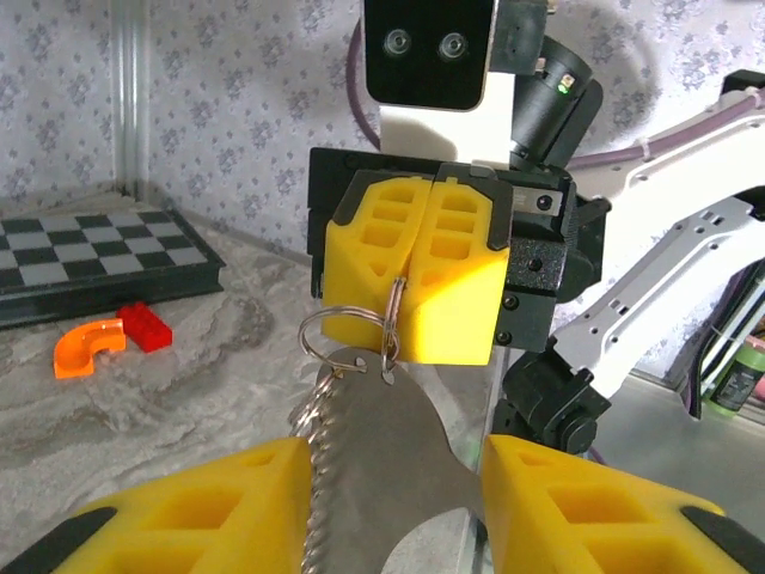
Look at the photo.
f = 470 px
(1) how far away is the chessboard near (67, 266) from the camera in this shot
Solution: ~0.54 meters
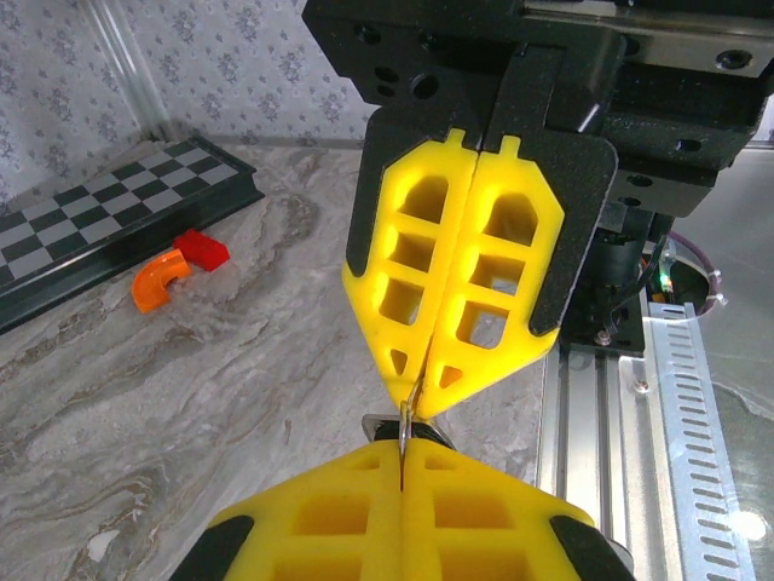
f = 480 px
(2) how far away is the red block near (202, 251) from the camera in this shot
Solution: ~0.55 meters
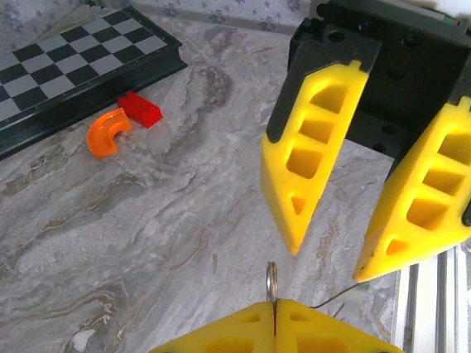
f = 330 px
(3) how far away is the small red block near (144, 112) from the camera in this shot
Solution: ~0.47 meters
